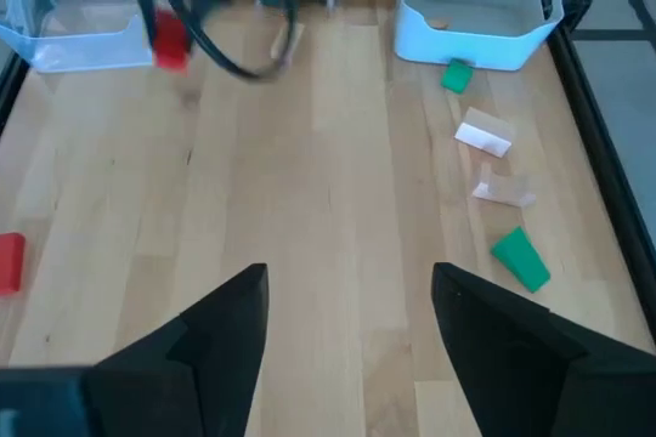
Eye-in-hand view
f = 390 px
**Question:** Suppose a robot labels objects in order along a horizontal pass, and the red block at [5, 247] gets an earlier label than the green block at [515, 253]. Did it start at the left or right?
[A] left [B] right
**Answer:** [A] left

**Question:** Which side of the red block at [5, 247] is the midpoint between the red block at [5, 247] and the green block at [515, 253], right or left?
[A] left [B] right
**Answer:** [B] right

